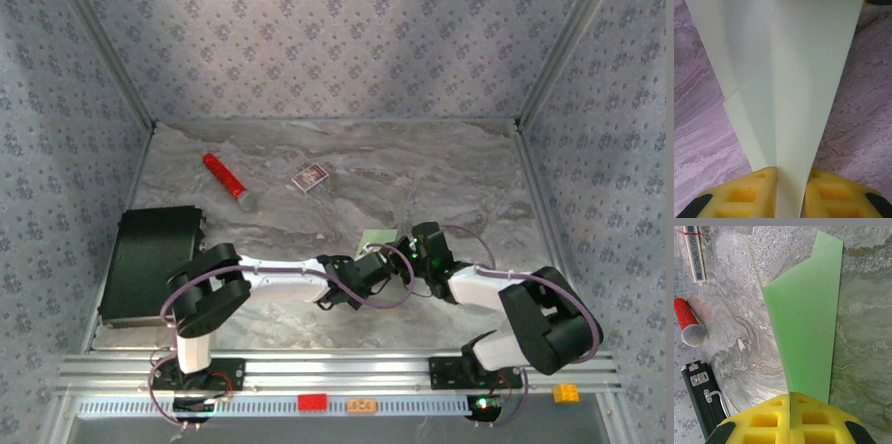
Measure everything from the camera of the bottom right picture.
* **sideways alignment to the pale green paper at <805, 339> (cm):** right by 1.2
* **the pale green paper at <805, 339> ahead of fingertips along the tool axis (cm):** 4.2
